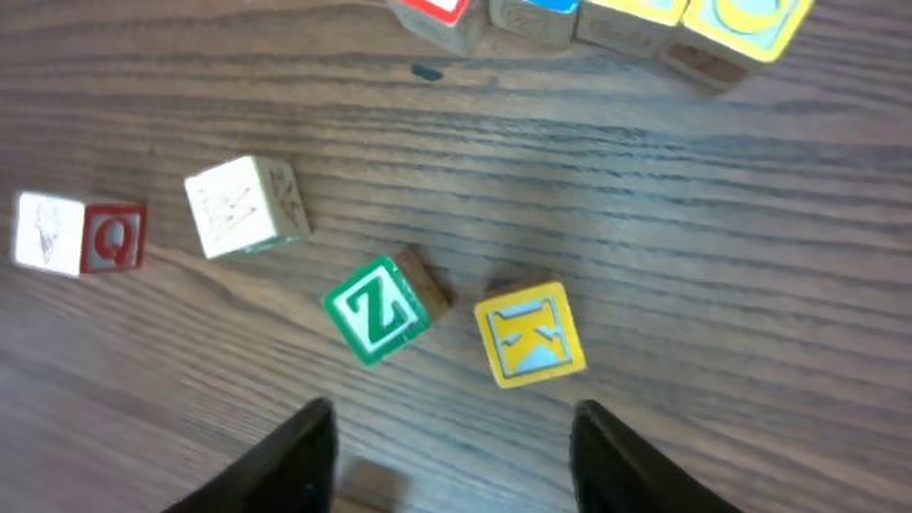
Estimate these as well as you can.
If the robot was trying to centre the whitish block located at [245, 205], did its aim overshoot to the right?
yes

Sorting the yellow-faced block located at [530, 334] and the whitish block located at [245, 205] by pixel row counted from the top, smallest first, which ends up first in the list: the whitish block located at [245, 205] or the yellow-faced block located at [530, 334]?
the whitish block

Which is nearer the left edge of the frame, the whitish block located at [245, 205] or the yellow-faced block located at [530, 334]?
the whitish block

